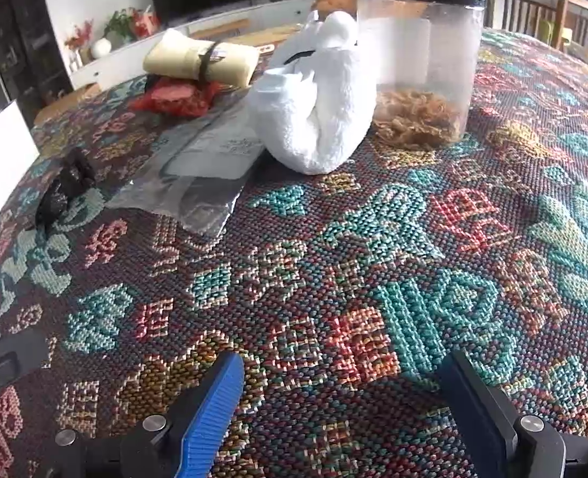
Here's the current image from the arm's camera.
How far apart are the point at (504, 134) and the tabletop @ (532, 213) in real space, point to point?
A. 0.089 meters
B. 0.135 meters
A.
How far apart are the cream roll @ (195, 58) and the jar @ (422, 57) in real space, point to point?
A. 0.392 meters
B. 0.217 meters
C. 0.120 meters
B.
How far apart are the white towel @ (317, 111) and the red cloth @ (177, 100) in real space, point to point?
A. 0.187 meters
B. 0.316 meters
A.
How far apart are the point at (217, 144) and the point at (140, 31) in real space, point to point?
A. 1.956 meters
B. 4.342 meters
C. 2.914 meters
C.
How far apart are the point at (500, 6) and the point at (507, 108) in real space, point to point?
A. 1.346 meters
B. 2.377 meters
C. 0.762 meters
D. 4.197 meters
B.
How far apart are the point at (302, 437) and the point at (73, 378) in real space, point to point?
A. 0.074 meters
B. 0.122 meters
B.
